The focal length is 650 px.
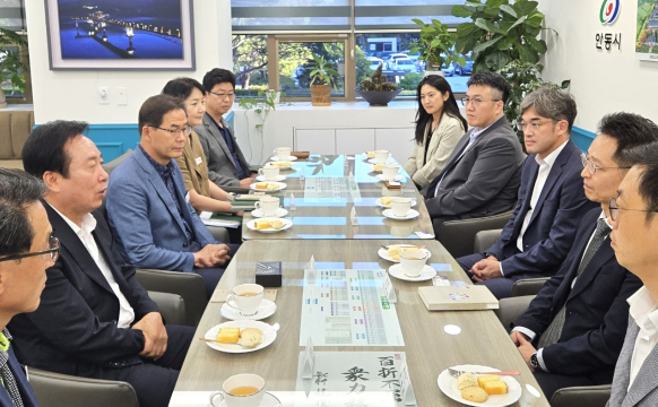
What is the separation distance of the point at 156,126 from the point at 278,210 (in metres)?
0.74

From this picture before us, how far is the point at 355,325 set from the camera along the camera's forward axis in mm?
2009

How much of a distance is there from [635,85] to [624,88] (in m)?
0.18

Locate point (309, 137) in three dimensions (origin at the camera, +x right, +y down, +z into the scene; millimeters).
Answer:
(-198, -662, 6521)

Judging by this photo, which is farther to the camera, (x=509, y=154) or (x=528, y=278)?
(x=509, y=154)

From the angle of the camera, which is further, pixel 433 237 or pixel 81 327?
pixel 433 237

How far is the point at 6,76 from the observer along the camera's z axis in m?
6.39

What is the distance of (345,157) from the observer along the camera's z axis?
16.2 ft

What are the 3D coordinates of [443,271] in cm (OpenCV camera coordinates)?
(44, 26, 251)

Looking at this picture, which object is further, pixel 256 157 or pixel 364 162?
pixel 256 157

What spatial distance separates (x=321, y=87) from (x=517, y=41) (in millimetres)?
1963

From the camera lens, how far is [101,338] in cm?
207

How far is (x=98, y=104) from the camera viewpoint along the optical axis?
5345 millimetres

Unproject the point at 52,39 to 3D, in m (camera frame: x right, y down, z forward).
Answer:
(-2.21, -1.31, 5.18)

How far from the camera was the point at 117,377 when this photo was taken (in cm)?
215

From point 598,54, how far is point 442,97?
1.30 meters

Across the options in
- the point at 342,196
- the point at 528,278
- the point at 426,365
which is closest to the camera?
the point at 426,365

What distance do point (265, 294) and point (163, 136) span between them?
45.5 inches

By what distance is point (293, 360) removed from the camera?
5.89 ft

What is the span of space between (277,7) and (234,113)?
133 centimetres

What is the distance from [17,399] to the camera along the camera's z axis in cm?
141

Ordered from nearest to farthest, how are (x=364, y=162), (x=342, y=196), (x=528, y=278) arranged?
(x=528, y=278), (x=342, y=196), (x=364, y=162)

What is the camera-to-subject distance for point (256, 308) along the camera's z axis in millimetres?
2061
